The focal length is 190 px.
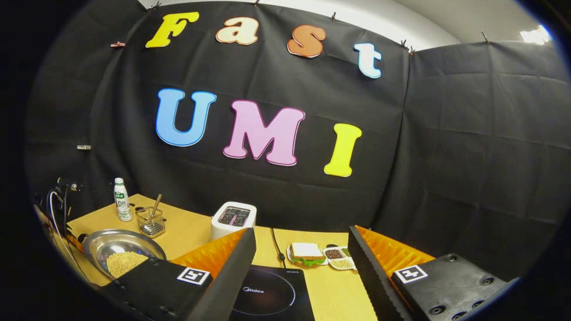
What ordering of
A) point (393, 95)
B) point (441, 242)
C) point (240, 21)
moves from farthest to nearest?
point (393, 95) → point (240, 21) → point (441, 242)

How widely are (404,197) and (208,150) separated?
114.8 centimetres

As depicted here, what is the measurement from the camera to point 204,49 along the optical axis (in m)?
0.810

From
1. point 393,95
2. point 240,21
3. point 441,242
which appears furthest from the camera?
point 393,95

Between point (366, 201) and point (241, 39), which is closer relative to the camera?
point (241, 39)

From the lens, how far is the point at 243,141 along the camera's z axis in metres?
0.944

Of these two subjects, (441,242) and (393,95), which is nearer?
(441,242)

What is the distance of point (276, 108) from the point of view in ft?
3.083

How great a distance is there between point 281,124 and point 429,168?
0.867 metres

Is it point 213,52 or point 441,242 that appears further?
point 213,52

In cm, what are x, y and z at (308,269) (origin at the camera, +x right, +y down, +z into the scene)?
(6.6, 41.5, 53.5)

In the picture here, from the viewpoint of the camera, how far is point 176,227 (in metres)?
0.680

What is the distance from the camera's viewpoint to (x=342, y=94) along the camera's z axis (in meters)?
0.975

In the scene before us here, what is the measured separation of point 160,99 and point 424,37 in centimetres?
223.0

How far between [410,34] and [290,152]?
5.322ft

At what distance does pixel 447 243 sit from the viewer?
61.0 centimetres

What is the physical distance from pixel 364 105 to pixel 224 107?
30.79 inches

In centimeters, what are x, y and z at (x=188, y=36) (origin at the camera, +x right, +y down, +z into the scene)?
(-58.3, -77.9, 75.6)

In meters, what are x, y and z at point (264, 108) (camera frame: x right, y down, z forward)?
(-0.111, -0.298, 0.932)

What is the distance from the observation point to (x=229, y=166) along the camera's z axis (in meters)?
0.952

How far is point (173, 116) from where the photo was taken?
0.856 m

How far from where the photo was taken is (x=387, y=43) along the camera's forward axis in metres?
0.982

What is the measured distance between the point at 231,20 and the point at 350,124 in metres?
1.013
